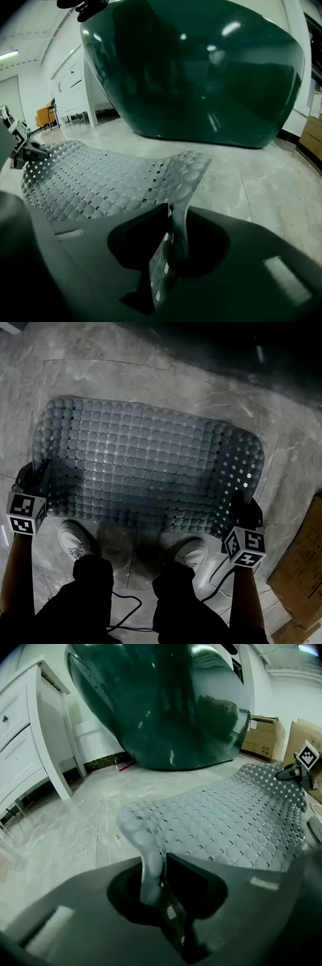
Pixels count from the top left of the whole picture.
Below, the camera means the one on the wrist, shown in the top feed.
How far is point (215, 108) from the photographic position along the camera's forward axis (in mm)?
246

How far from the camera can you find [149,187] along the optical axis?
201 millimetres

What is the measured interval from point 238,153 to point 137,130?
1.485ft

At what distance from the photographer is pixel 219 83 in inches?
7.22

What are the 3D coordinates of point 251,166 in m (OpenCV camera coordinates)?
(0.302, 0.020, 0.237)

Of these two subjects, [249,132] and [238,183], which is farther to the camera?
[249,132]

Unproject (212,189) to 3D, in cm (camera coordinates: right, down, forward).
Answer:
(11.5, 6.6, 19.2)

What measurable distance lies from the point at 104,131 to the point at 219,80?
68.7 cm

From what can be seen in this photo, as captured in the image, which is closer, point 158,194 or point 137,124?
point 158,194

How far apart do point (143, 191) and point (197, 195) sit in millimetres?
115

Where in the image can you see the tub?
(200, 70)

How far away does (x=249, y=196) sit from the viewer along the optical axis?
15.7 centimetres

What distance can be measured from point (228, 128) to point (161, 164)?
278 millimetres

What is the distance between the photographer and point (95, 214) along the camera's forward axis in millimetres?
159

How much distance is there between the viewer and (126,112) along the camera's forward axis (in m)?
0.368

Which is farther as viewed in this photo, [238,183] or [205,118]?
[205,118]

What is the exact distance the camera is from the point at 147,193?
189 millimetres

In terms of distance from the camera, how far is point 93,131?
64.2 cm

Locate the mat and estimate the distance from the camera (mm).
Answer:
(112, 179), 231 mm
